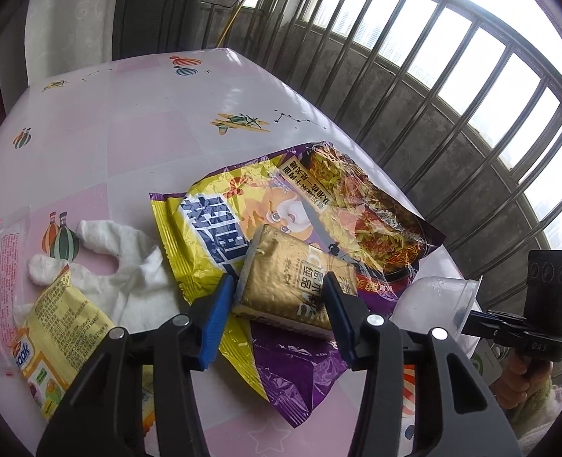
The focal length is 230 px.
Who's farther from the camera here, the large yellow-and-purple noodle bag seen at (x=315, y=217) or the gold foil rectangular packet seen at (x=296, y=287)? large yellow-and-purple noodle bag
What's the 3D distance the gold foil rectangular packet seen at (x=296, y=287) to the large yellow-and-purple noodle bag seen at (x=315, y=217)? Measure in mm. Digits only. 86
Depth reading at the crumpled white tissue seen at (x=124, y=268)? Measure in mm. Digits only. 120
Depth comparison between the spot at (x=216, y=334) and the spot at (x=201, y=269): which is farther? spot at (x=201, y=269)
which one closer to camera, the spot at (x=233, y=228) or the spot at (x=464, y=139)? spot at (x=233, y=228)
